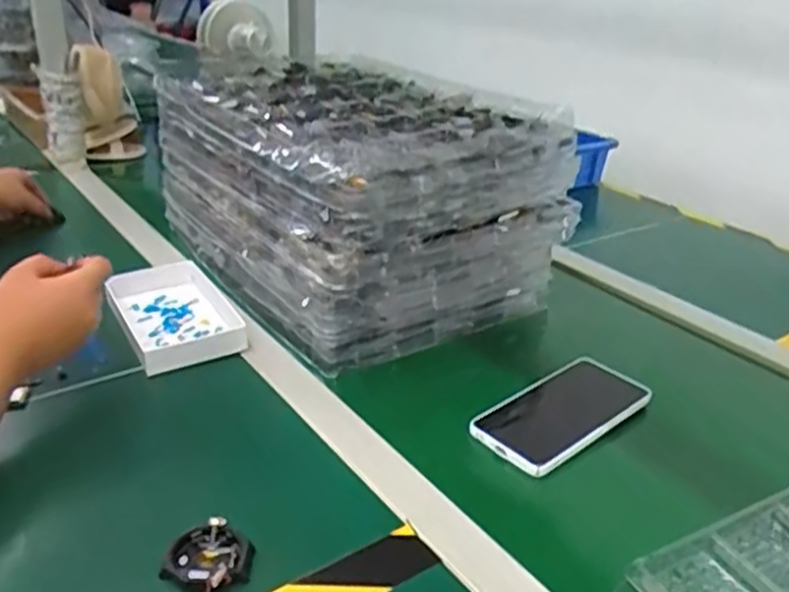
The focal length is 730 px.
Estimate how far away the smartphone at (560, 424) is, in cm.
64.1
